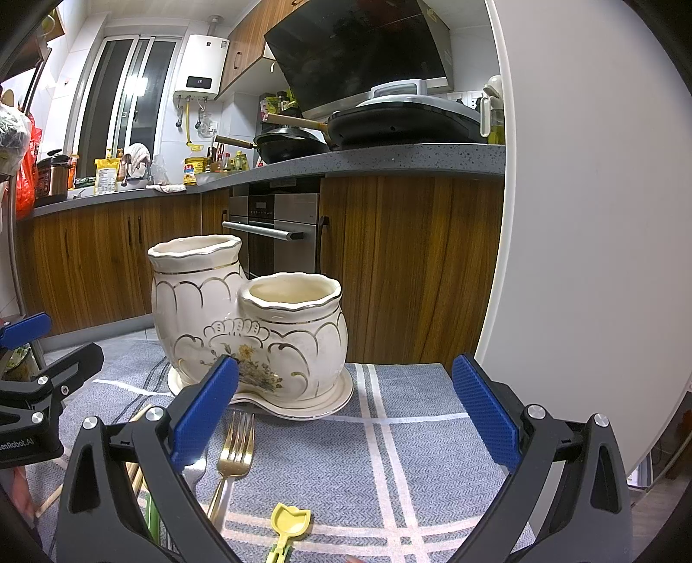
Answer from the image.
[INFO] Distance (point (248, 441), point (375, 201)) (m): 0.434
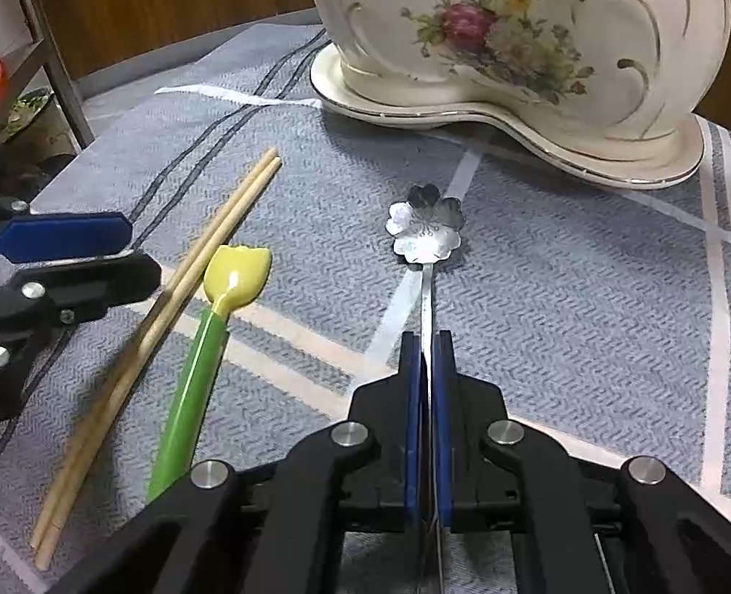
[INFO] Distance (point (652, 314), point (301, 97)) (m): 0.198
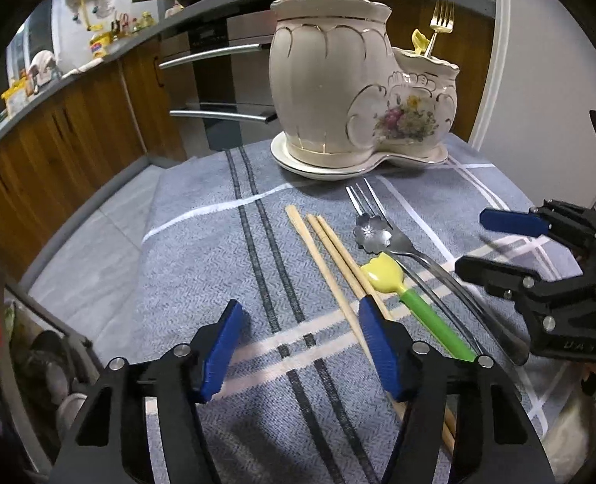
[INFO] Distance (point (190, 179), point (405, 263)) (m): 0.201
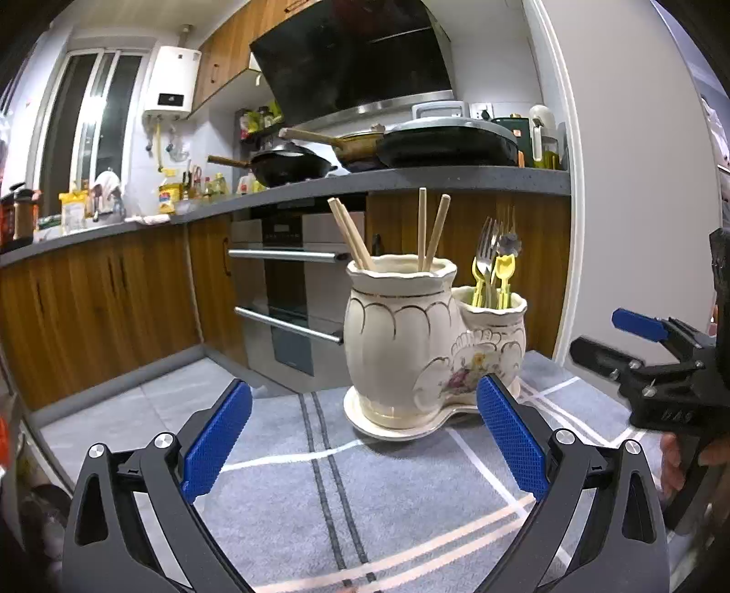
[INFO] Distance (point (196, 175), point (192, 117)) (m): 0.492
